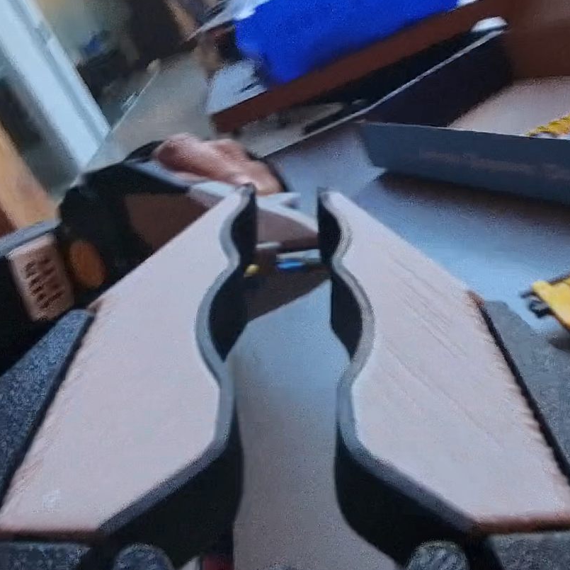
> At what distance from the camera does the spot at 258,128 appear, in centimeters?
90.2 cm
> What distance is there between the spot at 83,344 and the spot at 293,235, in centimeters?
12.6 cm
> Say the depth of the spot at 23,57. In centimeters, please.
451.2 cm
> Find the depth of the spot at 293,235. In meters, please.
0.207 m
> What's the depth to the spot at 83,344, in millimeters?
88 mm
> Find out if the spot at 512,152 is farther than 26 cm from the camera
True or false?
true
